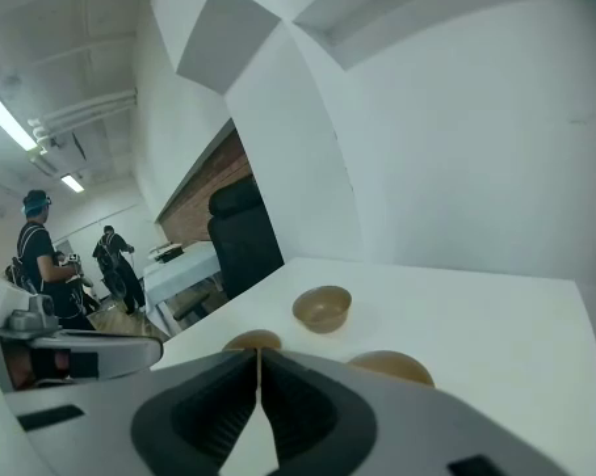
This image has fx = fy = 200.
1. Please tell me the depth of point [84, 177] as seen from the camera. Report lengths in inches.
112.3 inches.
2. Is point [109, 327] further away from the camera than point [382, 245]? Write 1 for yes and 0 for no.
1
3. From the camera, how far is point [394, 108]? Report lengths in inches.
20.0 inches.
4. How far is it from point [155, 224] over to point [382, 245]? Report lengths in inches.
197.7 inches.
